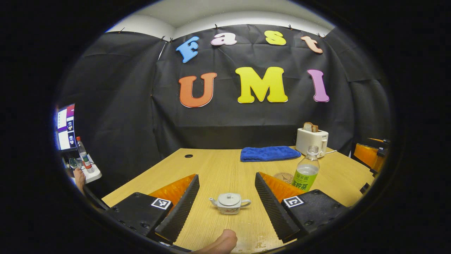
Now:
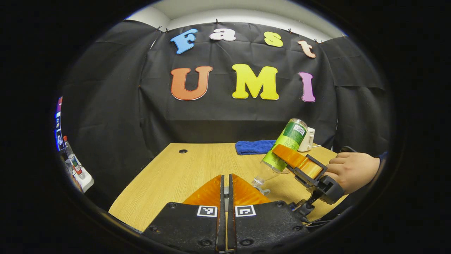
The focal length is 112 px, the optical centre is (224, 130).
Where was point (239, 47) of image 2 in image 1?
[241, 50]
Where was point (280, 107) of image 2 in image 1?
[290, 109]
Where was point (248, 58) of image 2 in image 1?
[251, 60]
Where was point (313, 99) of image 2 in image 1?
[326, 99]
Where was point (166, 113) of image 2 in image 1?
[176, 119]
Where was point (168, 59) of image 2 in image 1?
[175, 68]
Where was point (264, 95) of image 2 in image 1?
[271, 98]
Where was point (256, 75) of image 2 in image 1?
[261, 77]
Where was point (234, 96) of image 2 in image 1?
[239, 100]
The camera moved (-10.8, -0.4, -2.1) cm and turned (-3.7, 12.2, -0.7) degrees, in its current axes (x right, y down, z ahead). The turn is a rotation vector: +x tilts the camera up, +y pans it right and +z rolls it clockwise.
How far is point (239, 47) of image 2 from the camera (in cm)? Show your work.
In image 1: (241, 50)
Lens distortion: too large to triangulate
Estimated depth: about 62.4 cm
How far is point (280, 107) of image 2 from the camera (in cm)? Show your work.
In image 1: (290, 109)
Lens distortion: too large to triangulate
Estimated depth: about 70.3 cm
